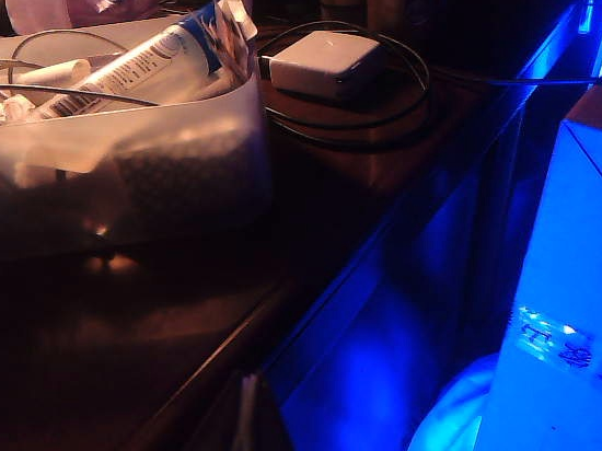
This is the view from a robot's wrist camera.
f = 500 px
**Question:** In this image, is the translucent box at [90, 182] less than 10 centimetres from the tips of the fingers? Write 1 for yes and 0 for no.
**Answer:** 0

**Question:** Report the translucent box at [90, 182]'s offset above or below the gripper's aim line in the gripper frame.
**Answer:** down 5.6 centimetres

